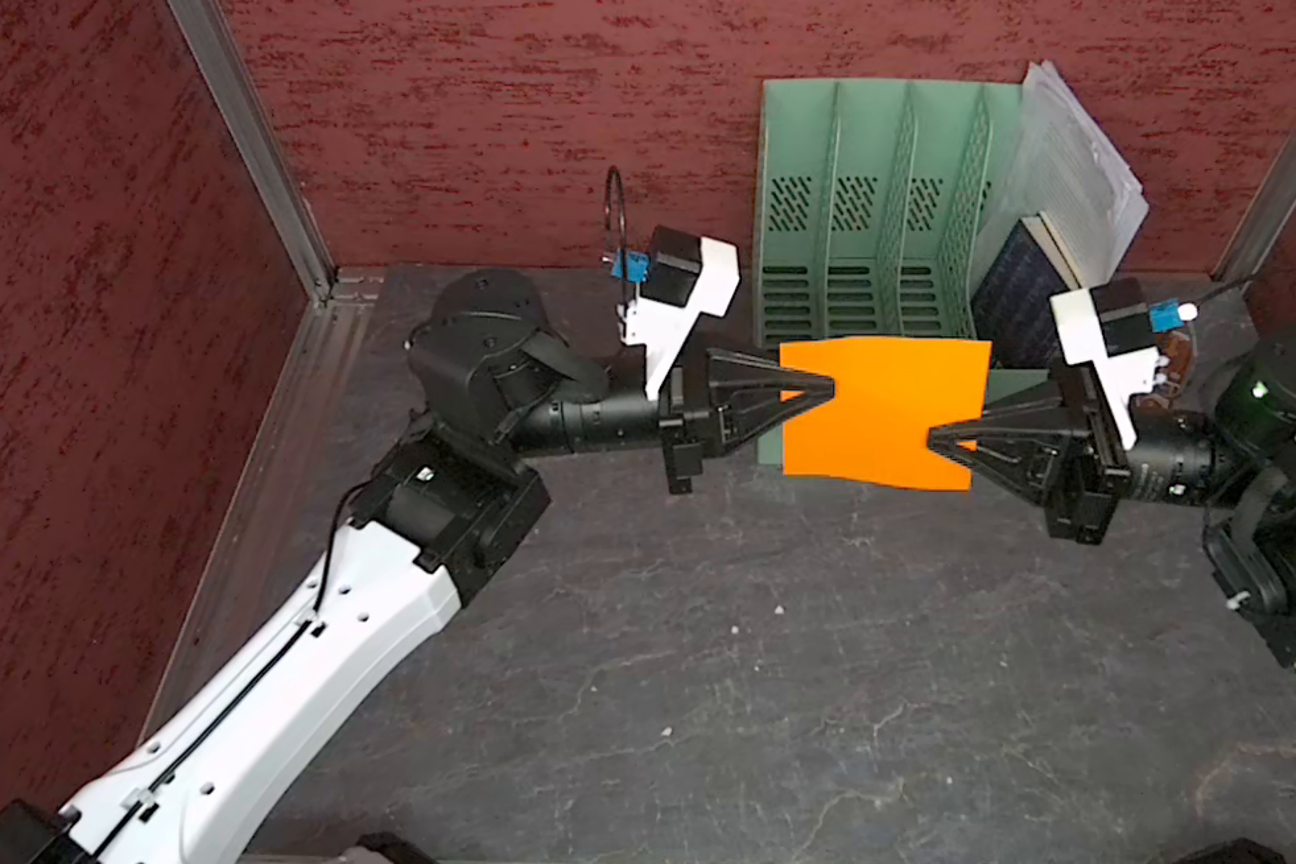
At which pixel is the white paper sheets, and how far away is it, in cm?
(1056, 165), 100.8 cm
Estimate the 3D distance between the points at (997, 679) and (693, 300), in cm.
58.8
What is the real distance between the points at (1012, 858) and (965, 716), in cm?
12.1
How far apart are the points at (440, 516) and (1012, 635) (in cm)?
63.0
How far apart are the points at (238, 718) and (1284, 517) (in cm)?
54.9
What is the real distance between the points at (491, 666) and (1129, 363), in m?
0.659
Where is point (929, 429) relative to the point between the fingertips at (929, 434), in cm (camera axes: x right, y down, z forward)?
0.0, -0.3, -0.1
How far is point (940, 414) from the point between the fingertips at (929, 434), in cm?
1.5
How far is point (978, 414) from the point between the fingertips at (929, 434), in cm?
3.2
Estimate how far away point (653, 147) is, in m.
1.124
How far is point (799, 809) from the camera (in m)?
0.827
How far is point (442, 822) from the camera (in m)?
0.822
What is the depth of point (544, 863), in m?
0.802
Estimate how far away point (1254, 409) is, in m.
0.502
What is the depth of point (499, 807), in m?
0.827
